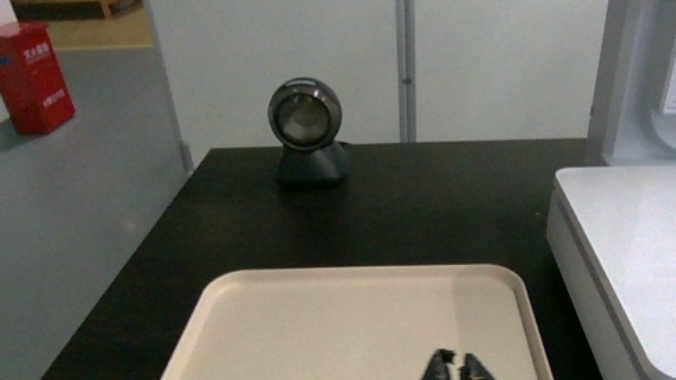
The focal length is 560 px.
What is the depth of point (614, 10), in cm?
59.0
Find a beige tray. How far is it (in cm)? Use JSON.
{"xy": [297, 365], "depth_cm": 45.7}
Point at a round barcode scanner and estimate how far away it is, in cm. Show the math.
Location: (303, 106)
Edges: (300, 77), (312, 185)
Apparent span = √((312 − 300)² + (185 − 77)²) = 109 px
Real span ≈ 13.1 cm
Distance from the camera = focal length × real span / apparent span = 560 × 13.1 / 109 = 67.3 cm
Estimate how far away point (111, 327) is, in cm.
50.3
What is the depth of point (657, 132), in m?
0.590
